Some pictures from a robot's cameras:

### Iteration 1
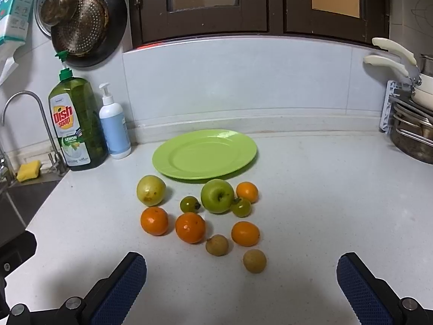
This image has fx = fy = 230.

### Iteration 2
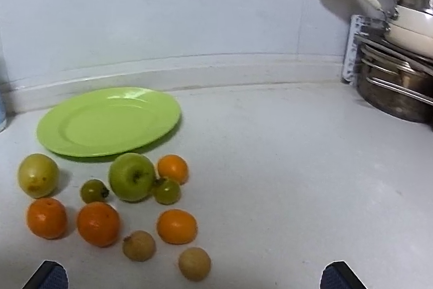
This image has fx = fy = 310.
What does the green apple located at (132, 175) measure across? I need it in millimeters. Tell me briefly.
It's about 49 mm across.
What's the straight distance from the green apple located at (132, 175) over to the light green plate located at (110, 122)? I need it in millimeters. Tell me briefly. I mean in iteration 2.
Around 189 mm.
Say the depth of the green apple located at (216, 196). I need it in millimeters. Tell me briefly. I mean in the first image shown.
It's roughly 323 mm from the lens.
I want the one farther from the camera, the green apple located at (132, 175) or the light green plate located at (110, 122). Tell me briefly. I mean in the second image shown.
The light green plate sits farther back.
